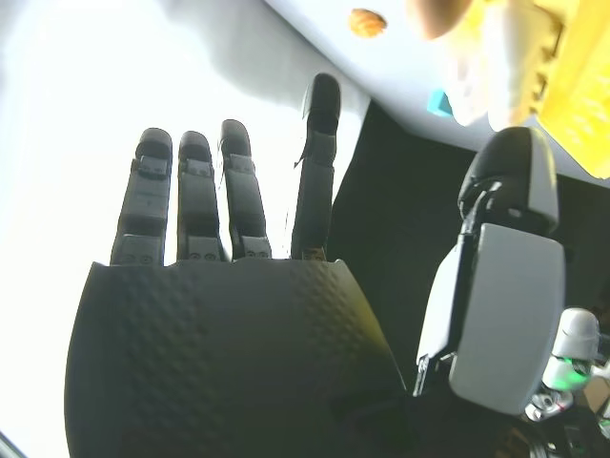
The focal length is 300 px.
Prompt: Note to self: check how much farther point (406, 186) is from the camera than point (138, 19). [centimeters]
Response: 35.5cm

Prompt: Can you tell how far point (96, 36) is from the camera (centimeters)?
Response: 29.5cm

Prompt: How far apart are point (406, 186) and point (138, 19) in real space, point to point (centimeters)?
Response: 54.8cm

Prompt: How far into the scene is point (62, 72), counting from the camera (centimeters)?
Response: 28.8cm

Prompt: Range to point (91, 65) (centimeters)?
Response: 30.0cm

Prompt: Can you tell how far point (90, 52) is from the camera (centimeters)?
Response: 29.6cm

Prompt: What's the z-distance of point (50, 279) from the camera (centimeters)?
Response: 32.5cm

